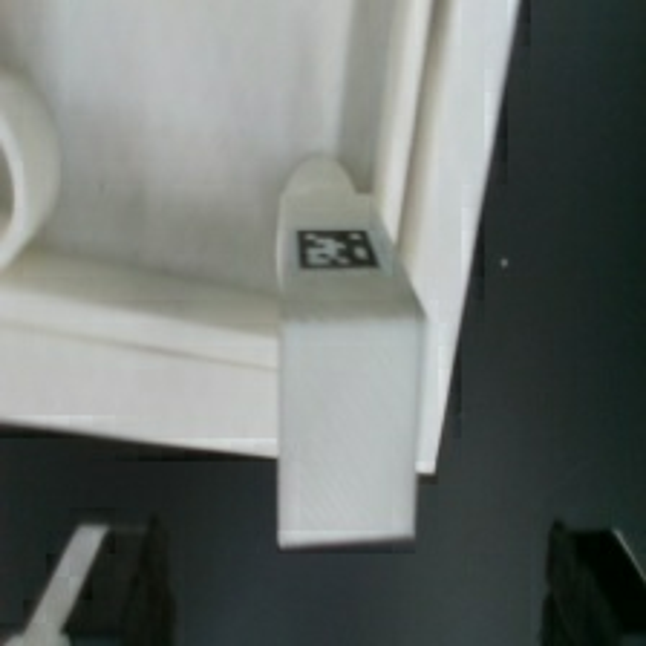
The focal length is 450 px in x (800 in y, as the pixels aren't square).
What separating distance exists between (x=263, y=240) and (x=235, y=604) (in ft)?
0.362

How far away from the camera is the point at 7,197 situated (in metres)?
0.173

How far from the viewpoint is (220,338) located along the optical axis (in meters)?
0.173

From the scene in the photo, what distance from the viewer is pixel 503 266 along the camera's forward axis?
20.4cm

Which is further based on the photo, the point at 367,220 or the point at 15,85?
the point at 15,85

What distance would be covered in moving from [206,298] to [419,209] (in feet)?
0.280

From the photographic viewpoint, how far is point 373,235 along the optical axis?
0.434 ft

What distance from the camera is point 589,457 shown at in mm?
233

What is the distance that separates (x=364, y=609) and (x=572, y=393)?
0.395ft

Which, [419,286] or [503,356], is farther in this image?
[503,356]

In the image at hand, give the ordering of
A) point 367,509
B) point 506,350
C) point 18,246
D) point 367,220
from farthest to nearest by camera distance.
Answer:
point 506,350, point 18,246, point 367,220, point 367,509

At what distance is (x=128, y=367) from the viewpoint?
0.172 meters

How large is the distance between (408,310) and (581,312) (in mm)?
154

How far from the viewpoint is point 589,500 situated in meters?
0.239

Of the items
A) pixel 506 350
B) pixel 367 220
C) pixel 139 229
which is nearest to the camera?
pixel 367 220

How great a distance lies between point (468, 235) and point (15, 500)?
209mm

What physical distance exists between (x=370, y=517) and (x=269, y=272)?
0.101m

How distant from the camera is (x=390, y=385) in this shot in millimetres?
99

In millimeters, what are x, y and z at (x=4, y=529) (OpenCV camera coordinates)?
(-151, 55, 212)

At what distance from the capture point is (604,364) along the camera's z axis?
22.2 cm

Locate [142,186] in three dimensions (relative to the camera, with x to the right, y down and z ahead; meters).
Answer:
(-0.073, -0.029, 0.181)

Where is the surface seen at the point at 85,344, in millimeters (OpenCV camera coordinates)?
(-89, 6, 169)

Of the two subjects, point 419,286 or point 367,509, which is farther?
point 419,286
